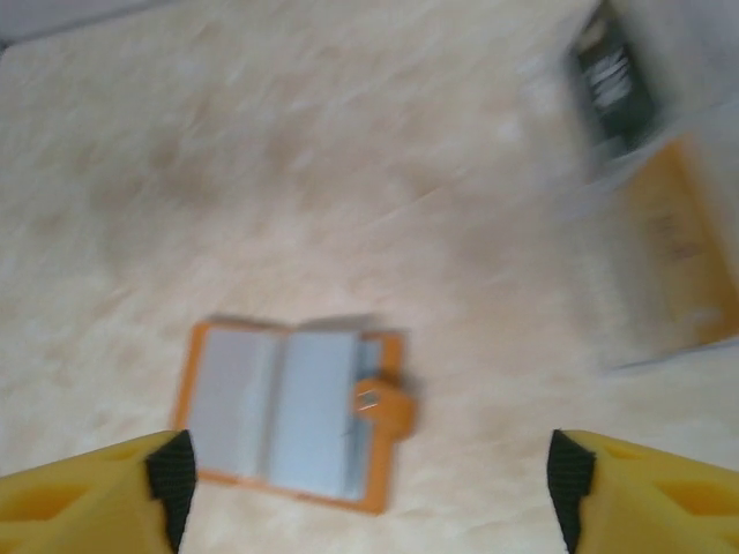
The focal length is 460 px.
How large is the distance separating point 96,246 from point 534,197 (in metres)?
0.38

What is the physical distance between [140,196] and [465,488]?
1.217ft

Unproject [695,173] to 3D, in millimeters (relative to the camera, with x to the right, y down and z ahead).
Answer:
(136, -45, 188)

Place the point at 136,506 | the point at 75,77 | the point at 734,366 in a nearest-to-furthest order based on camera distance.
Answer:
the point at 136,506, the point at 734,366, the point at 75,77

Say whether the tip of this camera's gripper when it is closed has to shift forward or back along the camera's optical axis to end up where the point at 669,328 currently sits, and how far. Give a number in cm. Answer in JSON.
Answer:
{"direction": "forward", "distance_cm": 10.2}

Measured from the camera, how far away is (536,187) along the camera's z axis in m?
0.29

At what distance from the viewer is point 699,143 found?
190 millimetres

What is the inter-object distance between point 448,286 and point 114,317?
283mm

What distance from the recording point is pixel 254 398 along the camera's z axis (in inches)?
11.83

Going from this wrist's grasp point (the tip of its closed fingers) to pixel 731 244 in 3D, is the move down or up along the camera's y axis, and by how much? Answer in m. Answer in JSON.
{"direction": "up", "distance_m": 0.050}

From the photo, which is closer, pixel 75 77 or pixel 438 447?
pixel 438 447

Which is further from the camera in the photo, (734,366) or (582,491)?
(734,366)

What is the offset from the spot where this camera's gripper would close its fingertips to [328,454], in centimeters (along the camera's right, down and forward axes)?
(-2.5, 6.6, 17.5)

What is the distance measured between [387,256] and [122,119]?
0.34m

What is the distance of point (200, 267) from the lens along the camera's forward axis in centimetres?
36.7

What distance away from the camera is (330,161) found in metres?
0.35

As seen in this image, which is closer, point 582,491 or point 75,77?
point 582,491

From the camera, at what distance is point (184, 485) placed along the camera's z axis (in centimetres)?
9.1

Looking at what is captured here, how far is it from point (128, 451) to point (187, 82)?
17.93 inches

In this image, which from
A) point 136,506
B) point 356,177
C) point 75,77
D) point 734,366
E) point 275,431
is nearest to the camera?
point 136,506

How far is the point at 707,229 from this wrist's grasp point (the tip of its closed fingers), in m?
0.17

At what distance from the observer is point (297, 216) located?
0.35 meters

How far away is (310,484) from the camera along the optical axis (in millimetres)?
267

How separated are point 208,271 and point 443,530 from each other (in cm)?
25.1

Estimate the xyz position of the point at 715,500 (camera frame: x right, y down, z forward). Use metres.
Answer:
(0.053, 0.033, 0.069)

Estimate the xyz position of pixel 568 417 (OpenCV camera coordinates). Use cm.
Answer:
(10.7, 7.3, 24.4)

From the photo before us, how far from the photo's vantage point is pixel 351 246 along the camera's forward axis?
324 millimetres
